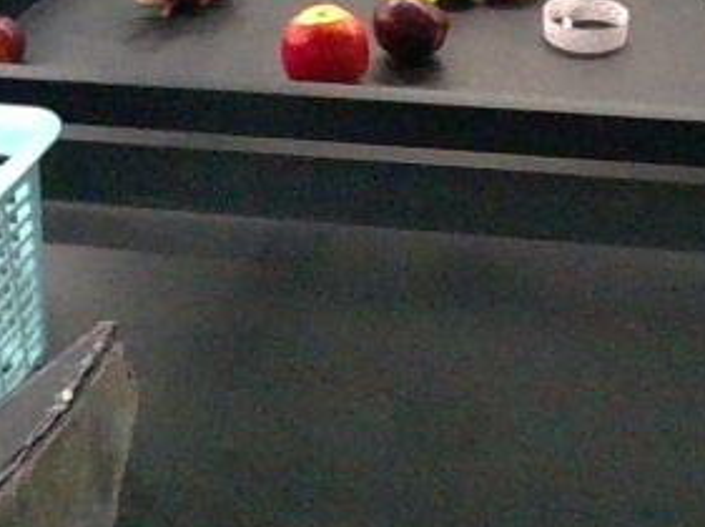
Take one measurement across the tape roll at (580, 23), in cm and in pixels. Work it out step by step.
Real span ≈ 9.7 cm
Edge pixels: (545, 25), (628, 25)
Span in pixels = 628 - 545 = 83 px
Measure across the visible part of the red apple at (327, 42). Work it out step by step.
Real span ≈ 9.3 cm
Edge pixels: (282, 42), (367, 42)
Span in pixels = 367 - 282 = 85 px
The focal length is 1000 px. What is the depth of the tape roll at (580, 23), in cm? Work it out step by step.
Depth = focal length · real span / span in pixels = 1000 · 9.7 / 83 = 116.9 cm
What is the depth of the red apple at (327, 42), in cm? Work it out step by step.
Depth = focal length · real span / span in pixels = 1000 · 9.3 / 85 = 109.4 cm
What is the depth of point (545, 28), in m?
1.180
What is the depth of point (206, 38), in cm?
121.2
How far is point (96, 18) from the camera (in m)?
1.275
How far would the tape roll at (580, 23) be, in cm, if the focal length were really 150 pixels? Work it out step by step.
Depth = focal length · real span / span in pixels = 150 · 9.7 / 83 = 17.5 cm
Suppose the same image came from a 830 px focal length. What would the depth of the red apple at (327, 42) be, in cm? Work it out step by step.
Depth = focal length · real span / span in pixels = 830 · 9.3 / 85 = 90.8 cm
